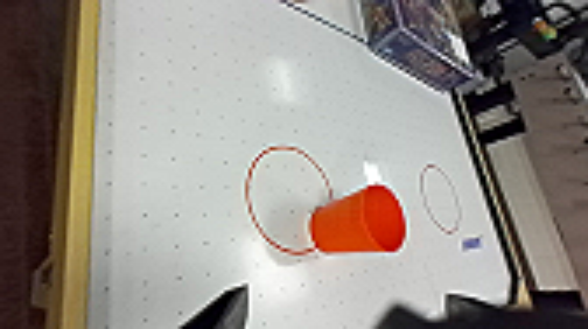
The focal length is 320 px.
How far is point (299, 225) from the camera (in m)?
0.37
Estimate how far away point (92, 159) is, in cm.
24.2
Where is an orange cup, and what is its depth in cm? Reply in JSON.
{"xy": [358, 225], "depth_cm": 31.0}
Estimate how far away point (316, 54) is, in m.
0.49
